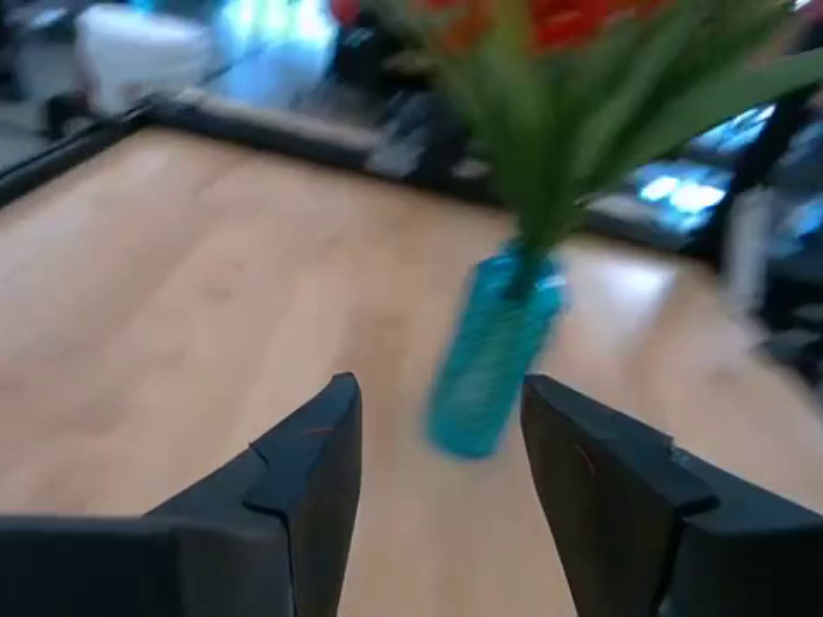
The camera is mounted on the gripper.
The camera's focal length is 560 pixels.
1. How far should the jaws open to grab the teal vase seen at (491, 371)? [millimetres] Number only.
48
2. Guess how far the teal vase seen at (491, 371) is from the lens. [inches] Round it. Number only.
13
